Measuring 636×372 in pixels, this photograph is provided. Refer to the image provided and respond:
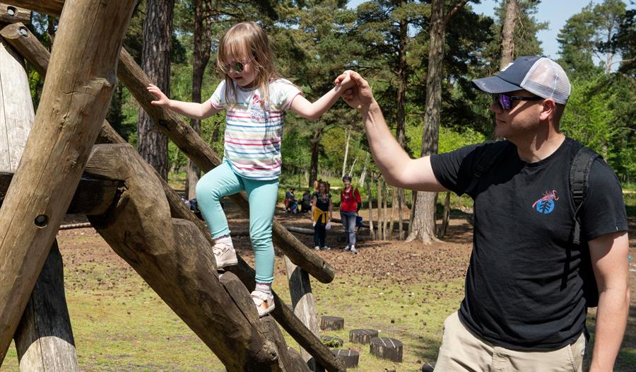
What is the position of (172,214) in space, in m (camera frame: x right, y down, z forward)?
(-0.81, 0.16, 3.64)

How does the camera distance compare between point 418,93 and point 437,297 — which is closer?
point 437,297

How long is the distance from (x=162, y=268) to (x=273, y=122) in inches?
45.4

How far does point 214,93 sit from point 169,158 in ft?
124

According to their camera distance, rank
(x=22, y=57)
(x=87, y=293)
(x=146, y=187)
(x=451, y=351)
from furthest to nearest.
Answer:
(x=87, y=293)
(x=22, y=57)
(x=451, y=351)
(x=146, y=187)

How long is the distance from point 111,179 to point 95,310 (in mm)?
7139

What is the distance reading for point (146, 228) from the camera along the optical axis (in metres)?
2.52

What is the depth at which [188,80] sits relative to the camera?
45.7 meters

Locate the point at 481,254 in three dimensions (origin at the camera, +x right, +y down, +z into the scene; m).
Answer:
(0.71, 0.30, 2.87)

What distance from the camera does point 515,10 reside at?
17266mm

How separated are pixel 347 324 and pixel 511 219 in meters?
6.59

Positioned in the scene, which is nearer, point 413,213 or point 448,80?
point 413,213

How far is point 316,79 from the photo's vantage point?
26.8 m

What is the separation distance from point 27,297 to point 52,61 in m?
0.83

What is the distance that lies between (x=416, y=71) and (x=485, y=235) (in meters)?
26.4

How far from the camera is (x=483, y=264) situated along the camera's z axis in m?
2.85

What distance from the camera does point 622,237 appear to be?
258 centimetres

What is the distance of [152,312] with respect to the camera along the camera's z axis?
923 cm

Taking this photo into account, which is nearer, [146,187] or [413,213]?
[146,187]

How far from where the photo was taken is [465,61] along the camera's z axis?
78.3 feet

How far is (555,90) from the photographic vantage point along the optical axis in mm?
2766

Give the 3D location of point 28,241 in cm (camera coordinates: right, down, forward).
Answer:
(-92, 18, 209)

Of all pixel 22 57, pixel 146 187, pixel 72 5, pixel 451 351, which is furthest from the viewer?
pixel 22 57
